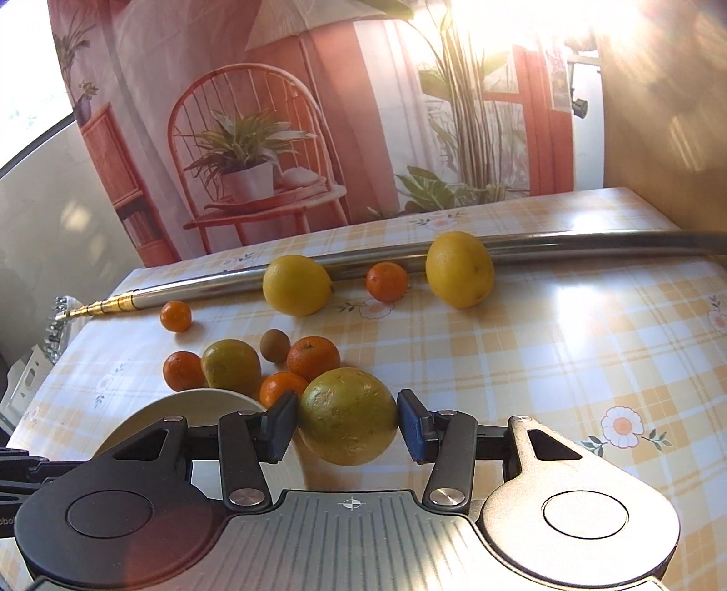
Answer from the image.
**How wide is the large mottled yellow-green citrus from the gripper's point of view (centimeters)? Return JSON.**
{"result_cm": 3.8}

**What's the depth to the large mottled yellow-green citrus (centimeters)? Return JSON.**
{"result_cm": 12.0}

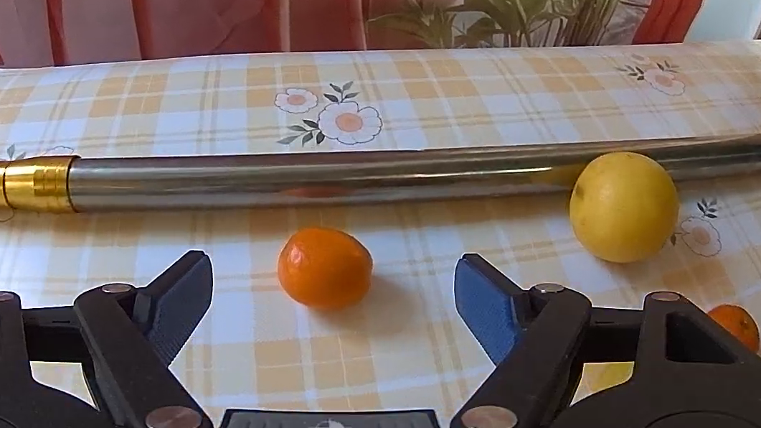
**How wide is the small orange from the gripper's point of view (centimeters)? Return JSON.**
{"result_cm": 4.1}

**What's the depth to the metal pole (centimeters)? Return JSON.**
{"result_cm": 26.1}

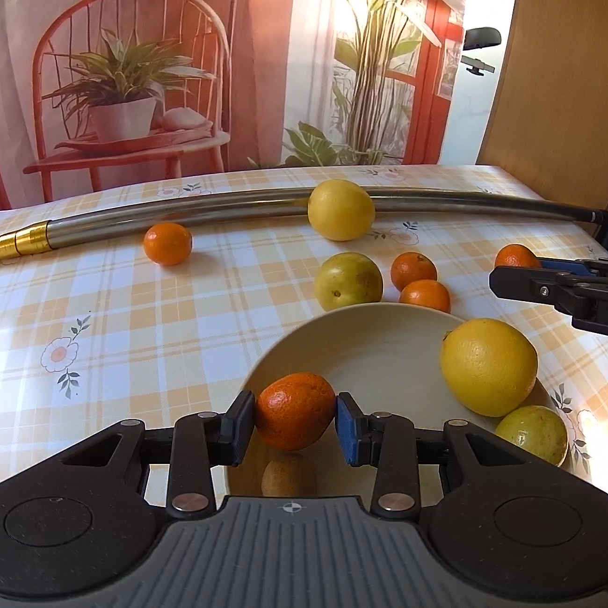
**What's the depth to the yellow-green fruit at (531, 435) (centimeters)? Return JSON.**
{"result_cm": 14.1}

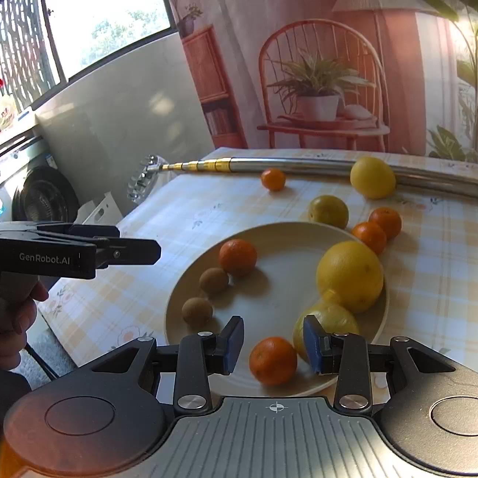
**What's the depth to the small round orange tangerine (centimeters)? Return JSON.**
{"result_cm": 16.8}

